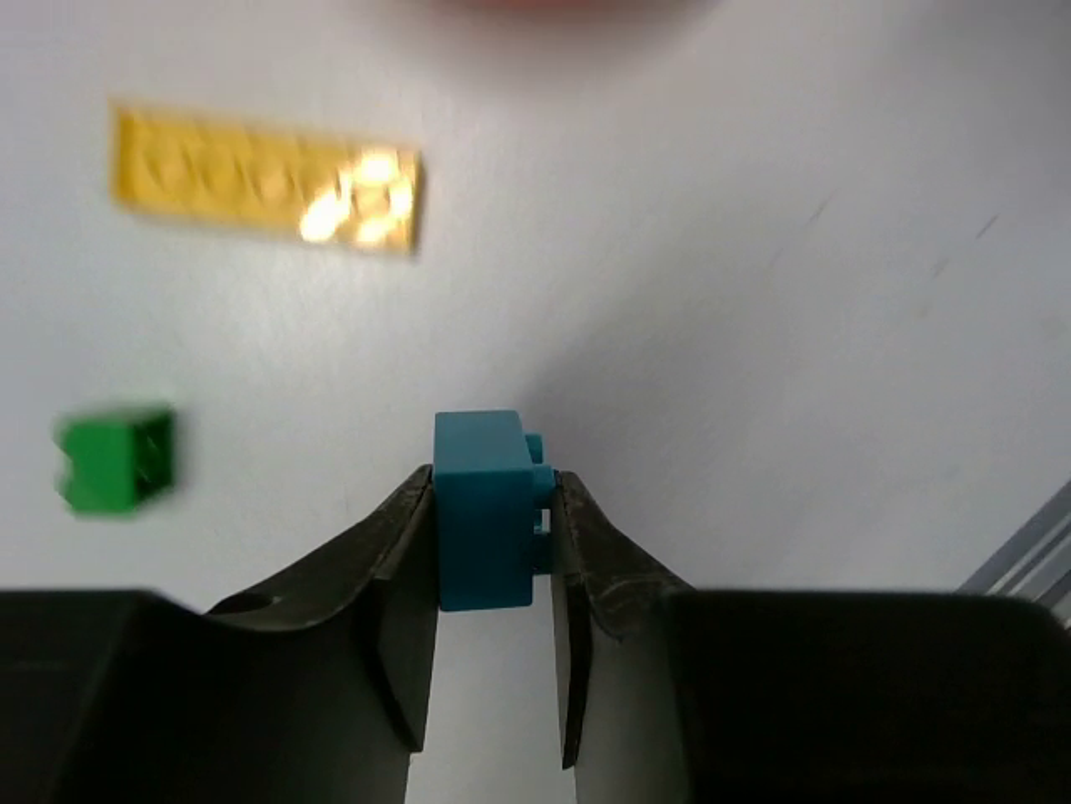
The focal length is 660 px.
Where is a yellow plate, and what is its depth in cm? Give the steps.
Pixel: (313, 188)
Opposite edges: (116, 159), (415, 203)
Apparent span = √((415 − 116)² + (203 − 159)²) = 302 px
Real span ≈ 10.3 cm
Distance from the camera = focal length × real span / apparent span = 660 × 10.3 / 302 = 22.5 cm
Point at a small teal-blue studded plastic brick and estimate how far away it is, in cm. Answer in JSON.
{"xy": [492, 476], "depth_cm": 12.7}
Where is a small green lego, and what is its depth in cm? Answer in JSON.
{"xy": [121, 451], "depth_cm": 21.2}
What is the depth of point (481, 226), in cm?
24.1
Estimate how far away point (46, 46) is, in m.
0.22
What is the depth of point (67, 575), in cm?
24.7
